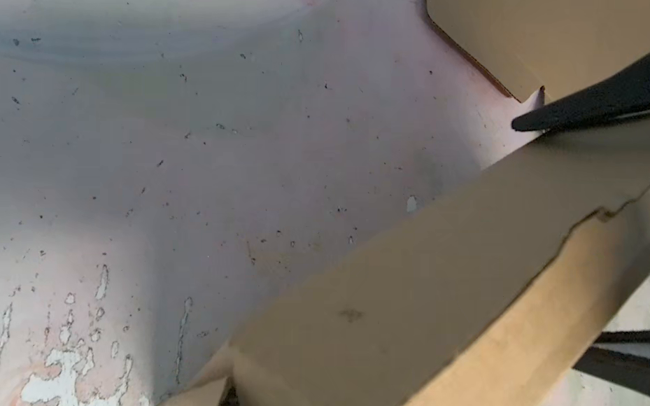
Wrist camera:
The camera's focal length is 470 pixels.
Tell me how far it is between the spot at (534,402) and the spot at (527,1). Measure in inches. ~16.9 inches.
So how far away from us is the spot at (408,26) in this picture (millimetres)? ~380 millimetres.
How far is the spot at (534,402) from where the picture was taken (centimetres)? ~12.9 centimetres.
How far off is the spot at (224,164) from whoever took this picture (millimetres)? ~281 millimetres.
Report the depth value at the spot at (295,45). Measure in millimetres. ~322 millimetres.
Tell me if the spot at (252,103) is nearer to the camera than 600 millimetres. Yes.
